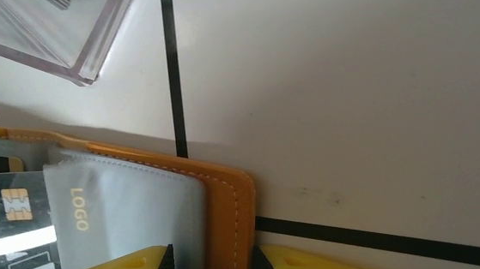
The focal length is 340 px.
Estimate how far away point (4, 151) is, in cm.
12.1
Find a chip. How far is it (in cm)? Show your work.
Location: (17, 205)
Edge pixels: (13, 190), (19, 220)
Size in the image = √((19 − 13)² + (220 − 190)²) = 31 px
Real size ≈ 1.0 cm
Depth = focal length × real size / size in the image = 340 × 1.0 / 31 = 11.0 cm
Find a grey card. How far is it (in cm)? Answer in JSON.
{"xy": [130, 211], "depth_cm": 9.9}
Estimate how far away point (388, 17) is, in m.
0.066
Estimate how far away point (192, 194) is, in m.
0.087
